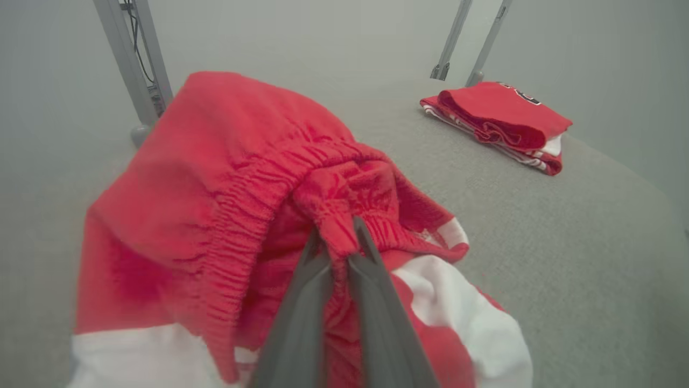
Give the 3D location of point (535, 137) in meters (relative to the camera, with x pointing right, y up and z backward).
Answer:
(0.230, 0.086, -0.312)

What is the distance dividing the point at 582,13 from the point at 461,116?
65.9 centimetres

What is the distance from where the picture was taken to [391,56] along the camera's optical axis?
2.636ft

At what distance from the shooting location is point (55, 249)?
0.16 m

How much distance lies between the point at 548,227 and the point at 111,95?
0.64m

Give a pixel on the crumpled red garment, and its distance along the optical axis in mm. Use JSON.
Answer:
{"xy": [215, 177], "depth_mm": 103}

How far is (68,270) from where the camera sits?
6.02 inches

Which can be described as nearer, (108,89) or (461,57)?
(108,89)

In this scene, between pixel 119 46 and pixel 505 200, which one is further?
pixel 119 46

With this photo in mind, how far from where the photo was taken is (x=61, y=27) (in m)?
0.32

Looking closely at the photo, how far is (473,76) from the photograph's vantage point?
0.95 metres

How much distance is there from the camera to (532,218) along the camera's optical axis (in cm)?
26.7

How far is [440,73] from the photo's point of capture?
0.98 m

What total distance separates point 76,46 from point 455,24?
1021mm

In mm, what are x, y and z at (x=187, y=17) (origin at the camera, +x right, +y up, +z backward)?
(-264, 319, -423)

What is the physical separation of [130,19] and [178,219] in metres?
0.47

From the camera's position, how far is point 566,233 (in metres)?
0.26

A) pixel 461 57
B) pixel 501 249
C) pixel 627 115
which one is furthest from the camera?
pixel 461 57
